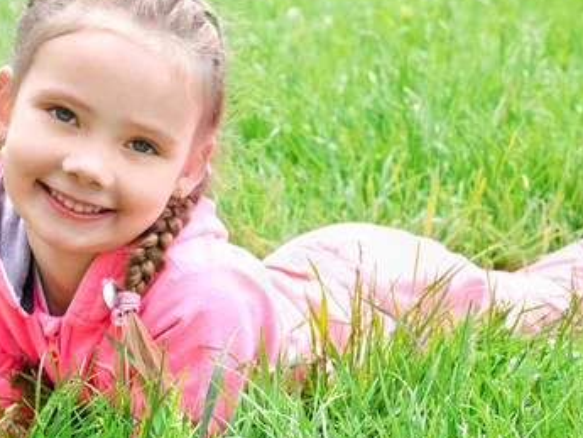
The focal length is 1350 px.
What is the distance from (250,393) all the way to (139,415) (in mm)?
185

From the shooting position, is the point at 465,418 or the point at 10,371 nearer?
the point at 465,418

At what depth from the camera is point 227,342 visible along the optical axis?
2271 millimetres

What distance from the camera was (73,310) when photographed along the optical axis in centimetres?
232

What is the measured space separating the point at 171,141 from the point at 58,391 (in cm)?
44

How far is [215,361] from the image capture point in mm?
2224

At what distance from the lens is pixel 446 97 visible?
3778 mm

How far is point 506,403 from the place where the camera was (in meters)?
2.15

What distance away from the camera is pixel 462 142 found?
351 centimetres

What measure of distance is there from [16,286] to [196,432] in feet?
1.66

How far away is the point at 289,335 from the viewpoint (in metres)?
2.44

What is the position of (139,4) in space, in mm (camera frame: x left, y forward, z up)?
(249, 2226, 352)

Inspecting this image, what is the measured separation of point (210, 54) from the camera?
2.29 metres

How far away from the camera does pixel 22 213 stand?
7.41 ft

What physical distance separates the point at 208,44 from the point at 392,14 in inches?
118

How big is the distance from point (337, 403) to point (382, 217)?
108cm

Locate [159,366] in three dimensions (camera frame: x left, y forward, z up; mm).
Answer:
(216, 2222, -241)

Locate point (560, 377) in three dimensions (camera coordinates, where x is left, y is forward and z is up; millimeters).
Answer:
(-440, 2205, -260)

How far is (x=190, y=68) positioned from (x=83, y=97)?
0.62 ft
